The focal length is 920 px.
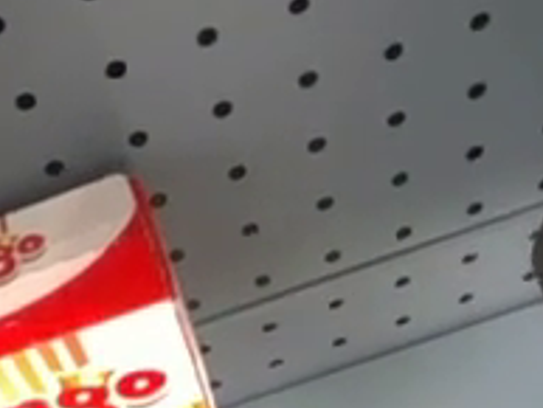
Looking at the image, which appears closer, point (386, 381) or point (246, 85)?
point (246, 85)

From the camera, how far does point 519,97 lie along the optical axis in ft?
0.967

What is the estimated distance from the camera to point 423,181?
12.06 inches

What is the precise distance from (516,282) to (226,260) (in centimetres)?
11.6

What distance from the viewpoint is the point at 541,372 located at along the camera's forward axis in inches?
13.80

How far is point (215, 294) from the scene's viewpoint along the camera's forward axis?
31.2cm

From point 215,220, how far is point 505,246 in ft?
0.362

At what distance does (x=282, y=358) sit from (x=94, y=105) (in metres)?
0.139

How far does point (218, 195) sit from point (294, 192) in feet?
0.081

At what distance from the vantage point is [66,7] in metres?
0.224

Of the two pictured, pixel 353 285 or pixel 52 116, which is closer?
pixel 52 116

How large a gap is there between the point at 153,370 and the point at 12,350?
4.2 cm

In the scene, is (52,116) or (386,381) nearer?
(52,116)

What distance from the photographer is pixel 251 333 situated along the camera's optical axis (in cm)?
33.2

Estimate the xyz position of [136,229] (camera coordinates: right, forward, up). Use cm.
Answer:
(-3.5, 23.4, -0.6)

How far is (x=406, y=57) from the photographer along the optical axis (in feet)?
0.888

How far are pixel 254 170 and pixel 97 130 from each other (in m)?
0.052

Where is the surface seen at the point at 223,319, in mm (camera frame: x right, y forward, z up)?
(-17, 322, -40)

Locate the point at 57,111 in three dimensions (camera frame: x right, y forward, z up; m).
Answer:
(-0.057, 0.244, 0.025)

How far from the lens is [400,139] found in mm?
291

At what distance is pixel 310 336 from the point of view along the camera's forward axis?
0.342 meters
